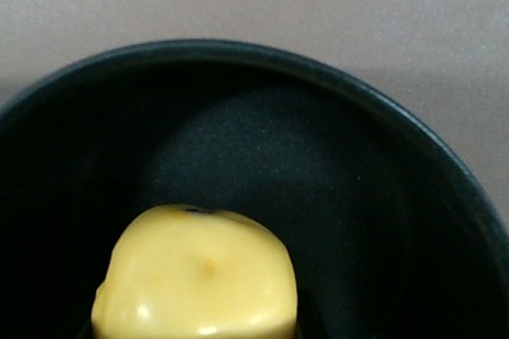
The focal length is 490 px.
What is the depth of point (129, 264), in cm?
14.1
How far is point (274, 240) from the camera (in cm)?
15.3
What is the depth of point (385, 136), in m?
0.188
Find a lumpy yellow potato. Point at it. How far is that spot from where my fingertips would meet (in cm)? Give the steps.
Where the fingertips would meet: at (197, 312), depth ~ 16.4 cm
Lumpy yellow potato: at (194, 315), depth ~ 13.2 cm
Ahead = object depth - fingertip depth = 13.2 - 16.4 = -3.2 cm
Right of the fingertips ~ 0.1 cm
Down from the fingertips ~ -1.0 cm
Total distance = sqrt(ahead**2 + right**2 + down**2) = sqrt((-3.2)**2 + 0.1**2 + (-1.0)**2) = 3.4 cm
